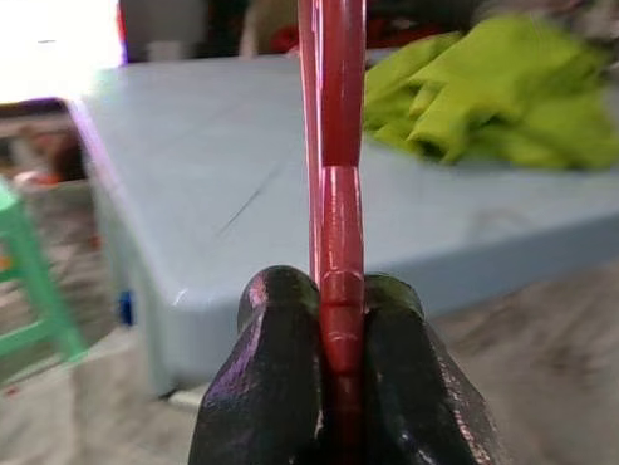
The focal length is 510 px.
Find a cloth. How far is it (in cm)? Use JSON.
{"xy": [510, 91], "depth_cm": 38.4}
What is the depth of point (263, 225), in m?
0.302
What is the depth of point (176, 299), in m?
0.235
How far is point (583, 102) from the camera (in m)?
0.393
